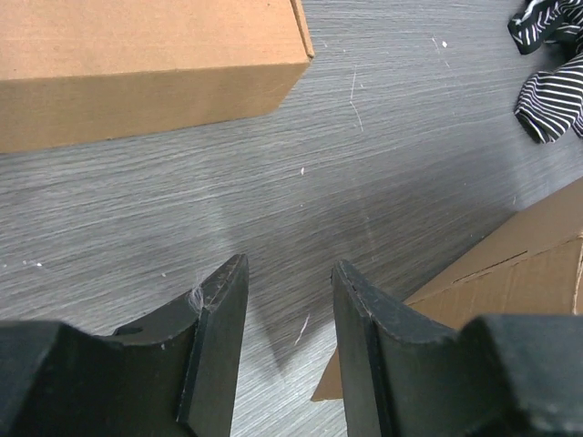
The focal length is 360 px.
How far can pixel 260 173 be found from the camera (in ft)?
0.87

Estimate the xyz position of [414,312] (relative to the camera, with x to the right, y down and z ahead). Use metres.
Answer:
(0.031, 0.023, 0.089)

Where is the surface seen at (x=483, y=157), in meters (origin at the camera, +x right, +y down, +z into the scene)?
(0.227, -0.075, 0.421)

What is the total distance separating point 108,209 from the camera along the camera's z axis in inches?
8.32

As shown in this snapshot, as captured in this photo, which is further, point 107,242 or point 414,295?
point 414,295

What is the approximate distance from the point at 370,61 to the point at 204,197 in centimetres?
21.4

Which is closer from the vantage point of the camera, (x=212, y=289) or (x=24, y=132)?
(x=212, y=289)

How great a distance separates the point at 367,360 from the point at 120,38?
17.5 centimetres

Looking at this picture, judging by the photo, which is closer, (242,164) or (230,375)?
(230,375)

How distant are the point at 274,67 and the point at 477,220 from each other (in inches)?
12.00

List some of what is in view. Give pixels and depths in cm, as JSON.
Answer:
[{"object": "smaller box", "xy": [137, 72], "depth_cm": 16.7}]

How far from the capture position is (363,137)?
32.4 centimetres

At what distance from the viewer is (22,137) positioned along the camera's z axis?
179 millimetres

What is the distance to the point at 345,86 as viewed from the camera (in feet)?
1.05

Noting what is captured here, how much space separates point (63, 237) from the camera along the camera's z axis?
0.20m

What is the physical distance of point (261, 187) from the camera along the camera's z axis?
266 mm

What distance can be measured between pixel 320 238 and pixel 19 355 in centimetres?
25.9

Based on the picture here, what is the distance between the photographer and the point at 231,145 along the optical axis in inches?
10.11
